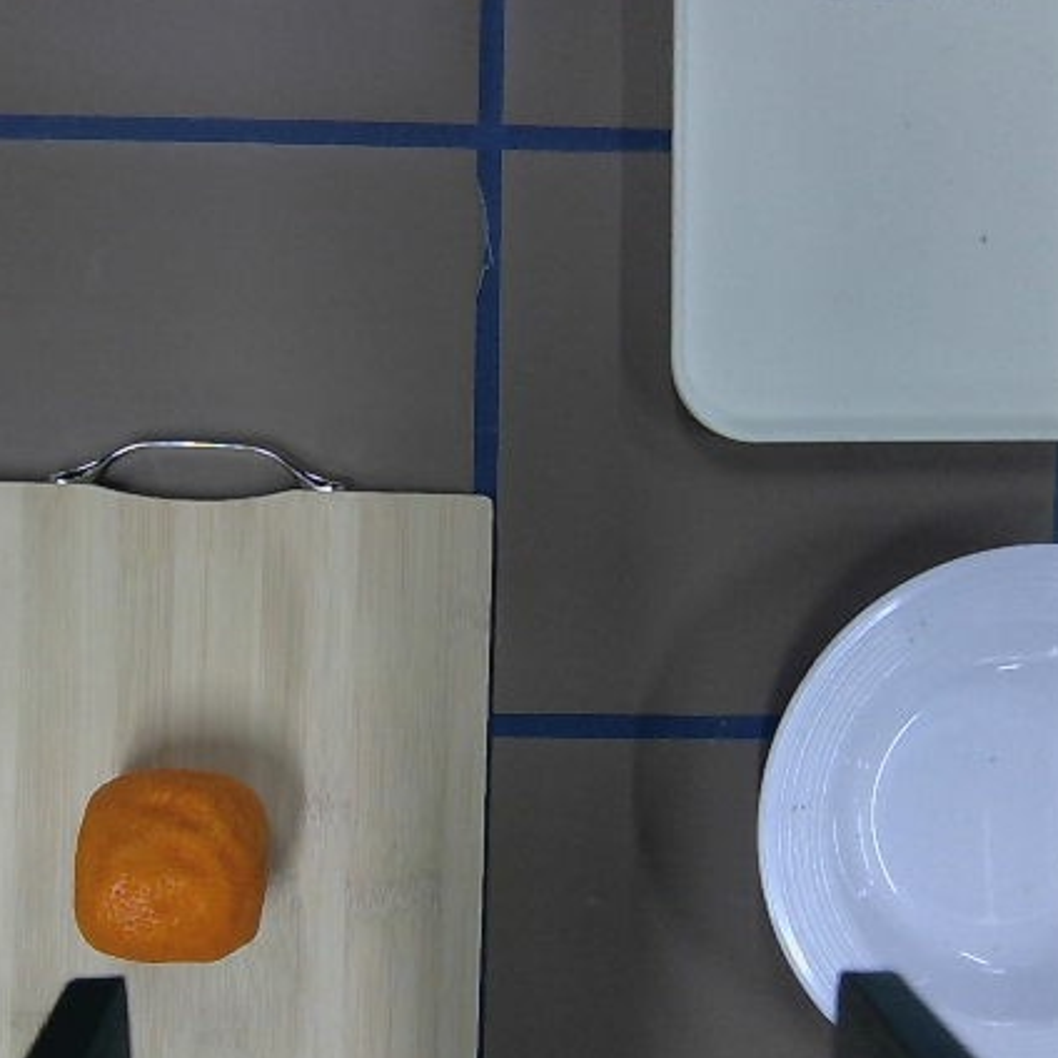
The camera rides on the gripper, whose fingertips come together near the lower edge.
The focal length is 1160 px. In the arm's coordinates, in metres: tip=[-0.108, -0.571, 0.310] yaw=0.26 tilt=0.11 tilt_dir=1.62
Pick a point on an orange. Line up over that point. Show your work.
Orange: at (175, 867)
Where the gripper would land: (401, 731)
Error right in the picture: about -0.081 m
Error up in the picture: about -0.037 m
Picture right, in the arm's axes = (cos(yaw), sin(yaw)) = (cos(0.26), sin(0.26)) = (0.966, 0.257)
Picture up, in the arm's axes = (-sin(yaw), cos(yaw)) = (-0.257, 0.966)
Move = error right * picture right + error up * picture up = -0.081 * (0.966, 0.257) + (-0.037) * (-0.257, 0.966) = (-0.069, -0.057) m
Target = tip + move = (-0.108, -0.571) + (-0.069, -0.057) = (-0.177, -0.628) m
Length of the move = sqrt((-0.069)^2 + (-0.057)^2) = 0.089 m
Lined up to begin with (within 0.02 m)? 0.089 >= 0.02, so no
